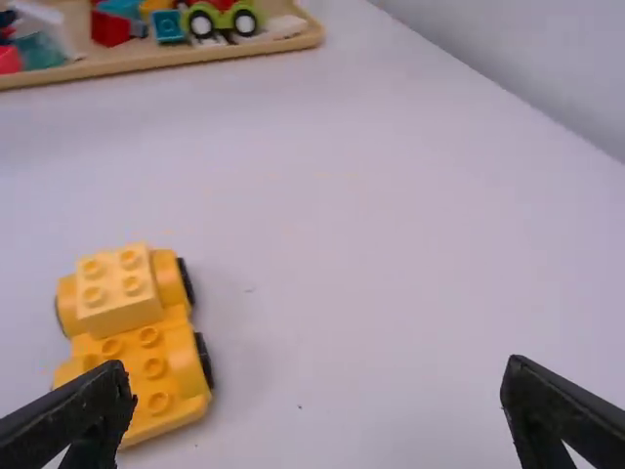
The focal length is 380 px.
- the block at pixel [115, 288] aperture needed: 0.032 meters
